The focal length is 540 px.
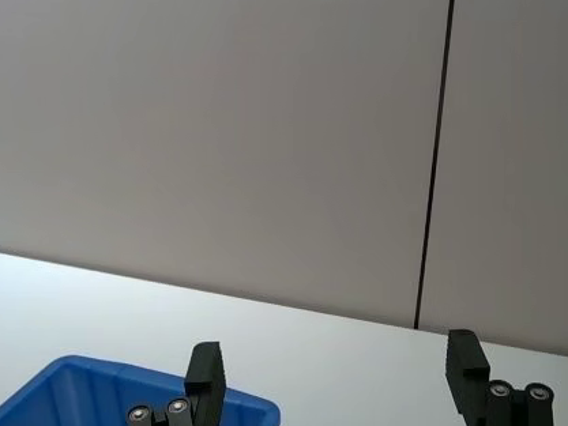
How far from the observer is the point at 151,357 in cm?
52.9

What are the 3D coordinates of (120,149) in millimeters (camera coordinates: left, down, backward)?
(185, -73, -622)

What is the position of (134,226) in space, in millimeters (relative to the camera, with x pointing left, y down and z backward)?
(179, 17, -659)

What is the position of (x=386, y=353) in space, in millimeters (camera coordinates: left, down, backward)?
(-102, 140, -527)

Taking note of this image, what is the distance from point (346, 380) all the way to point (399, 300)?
0.382 ft

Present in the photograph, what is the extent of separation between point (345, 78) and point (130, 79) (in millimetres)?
237

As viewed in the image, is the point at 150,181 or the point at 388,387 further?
the point at 150,181

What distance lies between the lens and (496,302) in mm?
529

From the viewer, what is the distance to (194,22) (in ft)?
1.75

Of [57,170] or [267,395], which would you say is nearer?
[267,395]

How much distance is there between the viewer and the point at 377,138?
1.672 feet

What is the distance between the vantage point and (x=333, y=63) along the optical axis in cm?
49.8

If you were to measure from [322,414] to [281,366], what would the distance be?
7.3cm

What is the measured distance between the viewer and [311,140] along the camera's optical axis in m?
0.54

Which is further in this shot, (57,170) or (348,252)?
(57,170)

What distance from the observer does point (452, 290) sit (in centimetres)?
54.1

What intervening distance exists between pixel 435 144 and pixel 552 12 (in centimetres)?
14.5

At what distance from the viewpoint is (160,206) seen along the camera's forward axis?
63.3cm

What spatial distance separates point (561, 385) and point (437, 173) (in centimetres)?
22.9

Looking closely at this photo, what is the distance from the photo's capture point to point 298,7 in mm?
490

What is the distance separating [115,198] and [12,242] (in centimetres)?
19.3

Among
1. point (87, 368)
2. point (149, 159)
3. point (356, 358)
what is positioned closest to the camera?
point (87, 368)

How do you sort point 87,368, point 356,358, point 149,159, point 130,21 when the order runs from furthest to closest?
point 149,159 > point 130,21 > point 356,358 > point 87,368
